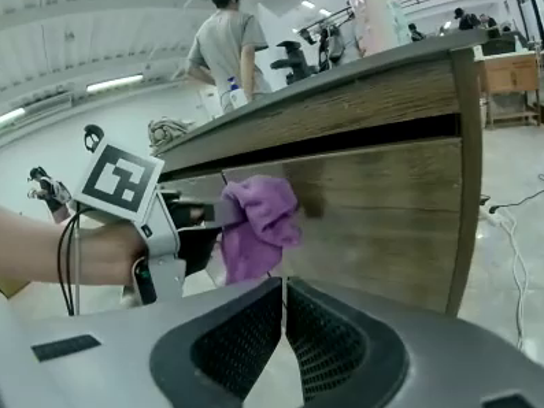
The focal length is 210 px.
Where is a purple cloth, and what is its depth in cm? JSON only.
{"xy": [252, 244], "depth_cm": 26.3}
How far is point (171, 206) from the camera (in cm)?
18.8
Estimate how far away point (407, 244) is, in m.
0.230
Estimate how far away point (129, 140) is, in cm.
417.5
